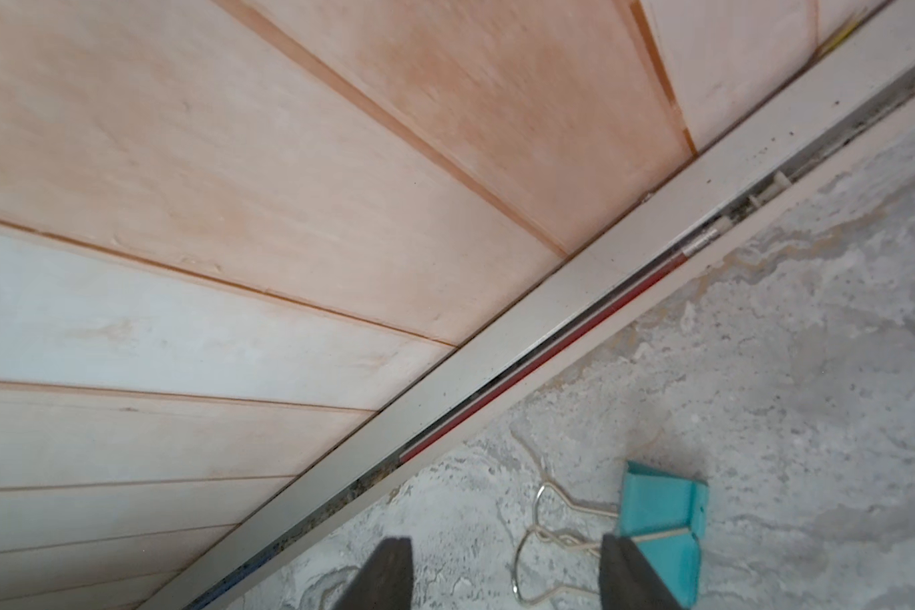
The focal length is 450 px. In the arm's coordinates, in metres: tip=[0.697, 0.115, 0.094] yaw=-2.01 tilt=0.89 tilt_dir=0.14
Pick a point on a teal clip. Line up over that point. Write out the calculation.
Teal clip: at (660, 519)
Going straight down, the gripper lands at: (620, 514)
Error right in the picture ~ 0.013 m
Error up in the picture ~ -0.001 m
Picture right, in the arm's axes = (cos(yaw), sin(yaw)) = (cos(-2.01), sin(-2.01)) = (-0.425, -0.905)
Picture up, in the arm's axes = (-sin(yaw), cos(yaw)) = (0.905, -0.425)
Move = error right * picture right + error up * picture up = 0.013 * (-0.425, -0.905) + (-0.001) * (0.905, -0.425) = (-0.006, -0.011) m
Goal = tip + move = (0.697, 0.115) + (-0.006, -0.011) = (0.691, 0.104) m
Length of the move = sqrt((-0.006)**2 + (-0.011)**2) = 0.013 m
Lined up to begin with (within 0.02 m)? 0.013 < 0.02, so yes
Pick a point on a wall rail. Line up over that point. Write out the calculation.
Wall rail: at (518, 332)
Going straight down, the gripper lands at: (620, 514)
Error right in the picture ~ -0.051 m
Error up in the picture ~ 0.063 m
Picture right, in the arm's axes = (cos(yaw), sin(yaw)) = (cos(-2.01), sin(-2.01)) = (-0.425, -0.905)
Picture up, in the arm's axes = (-sin(yaw), cos(yaw)) = (0.905, -0.425)
Move = error right * picture right + error up * picture up = -0.051 * (-0.425, -0.905) + 0.063 * (0.905, -0.425) = (0.079, 0.019) m
Goal = tip + move = (0.697, 0.115) + (0.079, 0.019) = (0.776, 0.134) m
Length of the move = sqrt(0.079**2 + 0.019**2) = 0.081 m
Lined up to begin with (within 0.02 m)? 0.081 >= 0.02, so no
